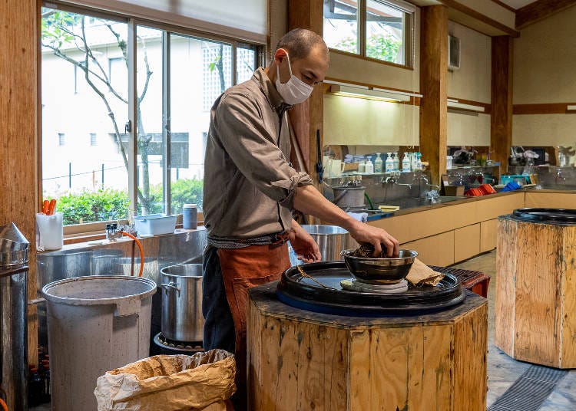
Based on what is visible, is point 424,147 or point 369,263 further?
point 424,147

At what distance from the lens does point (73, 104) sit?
377 cm

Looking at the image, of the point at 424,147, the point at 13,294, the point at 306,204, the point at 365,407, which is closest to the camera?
the point at 365,407

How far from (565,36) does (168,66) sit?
24.0 feet

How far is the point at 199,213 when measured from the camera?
15.5 ft

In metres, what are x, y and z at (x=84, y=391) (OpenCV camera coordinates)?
(-0.97, 0.89, 3.00)

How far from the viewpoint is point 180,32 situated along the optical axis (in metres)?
4.38

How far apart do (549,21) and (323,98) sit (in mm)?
5594

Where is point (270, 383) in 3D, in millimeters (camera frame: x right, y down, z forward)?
(-52, 533, 1884)

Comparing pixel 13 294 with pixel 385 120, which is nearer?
pixel 13 294

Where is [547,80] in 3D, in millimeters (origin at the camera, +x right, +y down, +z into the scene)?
(3978, -1927, 9688)

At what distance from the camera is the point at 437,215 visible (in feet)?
22.2

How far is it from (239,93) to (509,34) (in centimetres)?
847

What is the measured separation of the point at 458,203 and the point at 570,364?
3.39 m

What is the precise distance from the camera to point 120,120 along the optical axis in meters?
4.07

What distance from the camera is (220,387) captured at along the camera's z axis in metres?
2.10

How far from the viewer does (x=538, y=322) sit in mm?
4117

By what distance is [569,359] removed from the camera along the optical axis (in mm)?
4074

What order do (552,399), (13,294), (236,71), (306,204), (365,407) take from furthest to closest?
1. (236,71)
2. (552,399)
3. (13,294)
4. (306,204)
5. (365,407)

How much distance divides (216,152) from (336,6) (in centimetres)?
415

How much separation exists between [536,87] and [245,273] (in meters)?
8.68

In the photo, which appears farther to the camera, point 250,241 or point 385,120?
point 385,120

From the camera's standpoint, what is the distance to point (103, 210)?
3.98 m
